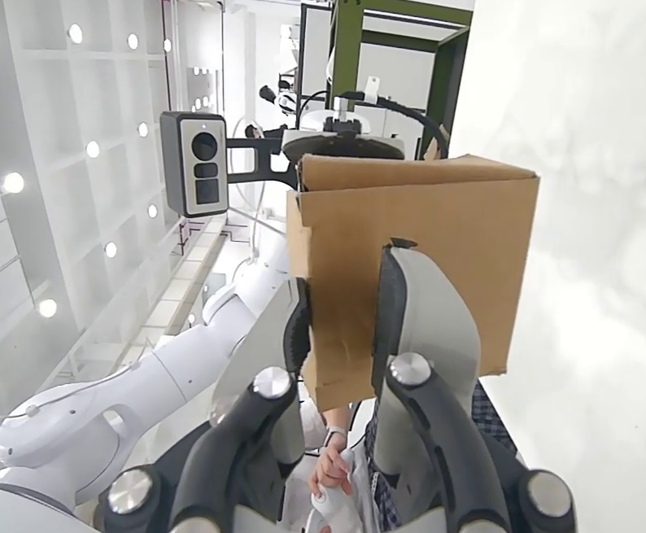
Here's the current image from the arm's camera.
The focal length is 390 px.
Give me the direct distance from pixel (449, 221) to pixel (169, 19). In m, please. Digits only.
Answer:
7.543
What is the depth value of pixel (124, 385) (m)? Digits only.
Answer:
0.505
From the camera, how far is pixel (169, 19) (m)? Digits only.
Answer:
6.158
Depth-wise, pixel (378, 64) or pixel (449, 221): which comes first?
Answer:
pixel (449, 221)
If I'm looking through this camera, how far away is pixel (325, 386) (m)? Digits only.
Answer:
0.144
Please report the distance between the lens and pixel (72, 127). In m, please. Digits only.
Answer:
4.815
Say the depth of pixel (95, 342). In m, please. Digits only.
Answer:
5.237
